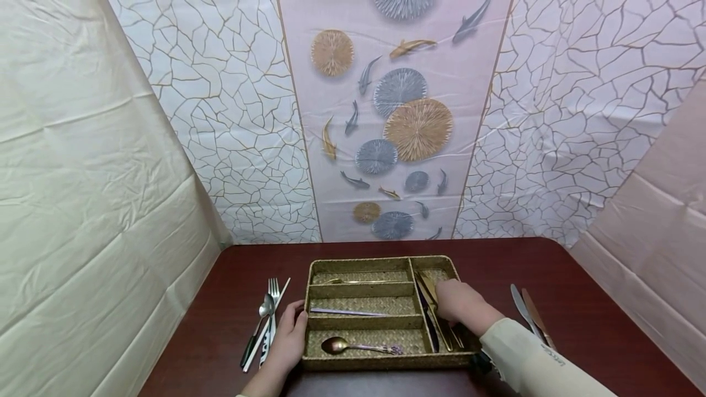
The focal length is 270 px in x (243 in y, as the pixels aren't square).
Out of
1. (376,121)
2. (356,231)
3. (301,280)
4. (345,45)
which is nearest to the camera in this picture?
(345,45)

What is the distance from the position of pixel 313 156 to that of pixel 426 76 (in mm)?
303

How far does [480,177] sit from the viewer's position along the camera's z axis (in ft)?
2.185

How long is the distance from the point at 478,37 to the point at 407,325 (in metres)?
0.638

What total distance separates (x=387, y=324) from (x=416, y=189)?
361 mm

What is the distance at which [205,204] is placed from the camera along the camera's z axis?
28.54 inches

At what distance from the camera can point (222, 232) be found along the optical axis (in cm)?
82.0

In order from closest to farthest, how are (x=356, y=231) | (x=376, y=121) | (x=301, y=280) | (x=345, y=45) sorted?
(x=345, y=45), (x=376, y=121), (x=301, y=280), (x=356, y=231)

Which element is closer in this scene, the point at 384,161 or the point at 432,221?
the point at 384,161

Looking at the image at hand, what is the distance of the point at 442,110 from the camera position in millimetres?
563

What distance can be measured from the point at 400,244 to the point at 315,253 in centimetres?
25.6

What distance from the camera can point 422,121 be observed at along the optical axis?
0.573 metres

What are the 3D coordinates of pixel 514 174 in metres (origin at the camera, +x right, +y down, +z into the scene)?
(0.411, -0.063, 0.654)

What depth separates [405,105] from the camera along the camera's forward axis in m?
0.554

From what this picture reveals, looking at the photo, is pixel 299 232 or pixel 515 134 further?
pixel 299 232

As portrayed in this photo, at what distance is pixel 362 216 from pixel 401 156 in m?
0.224

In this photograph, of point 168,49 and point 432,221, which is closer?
point 168,49

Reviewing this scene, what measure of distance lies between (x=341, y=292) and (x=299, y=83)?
524mm

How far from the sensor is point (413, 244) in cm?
78.4

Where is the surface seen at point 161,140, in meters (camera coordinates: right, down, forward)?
(-0.392, -0.134, 0.562)

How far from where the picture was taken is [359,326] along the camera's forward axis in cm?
57.2

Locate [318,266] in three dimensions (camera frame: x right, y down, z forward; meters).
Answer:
(-0.076, 0.203, 0.711)

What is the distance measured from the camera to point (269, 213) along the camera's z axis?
739mm
